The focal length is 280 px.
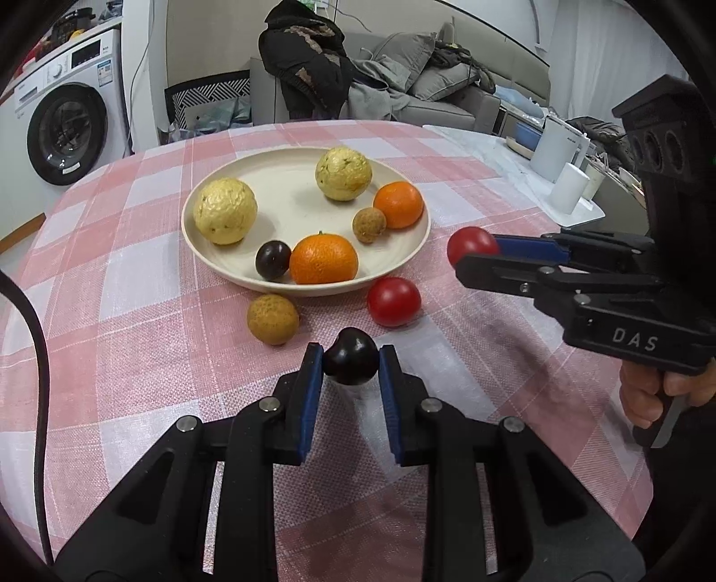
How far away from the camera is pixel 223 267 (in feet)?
0.564

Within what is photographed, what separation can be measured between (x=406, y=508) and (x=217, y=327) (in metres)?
0.145

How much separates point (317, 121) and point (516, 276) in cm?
43.9

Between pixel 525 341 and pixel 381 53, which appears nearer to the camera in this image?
pixel 525 341

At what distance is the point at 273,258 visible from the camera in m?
0.160

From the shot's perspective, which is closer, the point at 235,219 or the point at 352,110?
the point at 235,219

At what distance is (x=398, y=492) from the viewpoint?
3.99 inches

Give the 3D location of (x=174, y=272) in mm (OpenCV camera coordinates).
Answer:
(-129, -5, 172)

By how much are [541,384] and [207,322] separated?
22.3cm

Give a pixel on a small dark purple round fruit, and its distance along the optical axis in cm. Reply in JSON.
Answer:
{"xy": [350, 362], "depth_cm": 11.3}

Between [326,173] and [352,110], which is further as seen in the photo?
[352,110]

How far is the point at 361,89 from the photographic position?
97.4cm

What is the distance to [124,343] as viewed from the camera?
128 mm

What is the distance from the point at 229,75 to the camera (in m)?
1.194

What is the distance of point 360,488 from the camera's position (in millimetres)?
102

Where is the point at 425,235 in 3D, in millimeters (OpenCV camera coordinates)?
(52, -31, 186)

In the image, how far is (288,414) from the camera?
0.077 m

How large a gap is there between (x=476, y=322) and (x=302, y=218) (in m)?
0.157

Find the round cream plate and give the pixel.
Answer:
(416, 241)
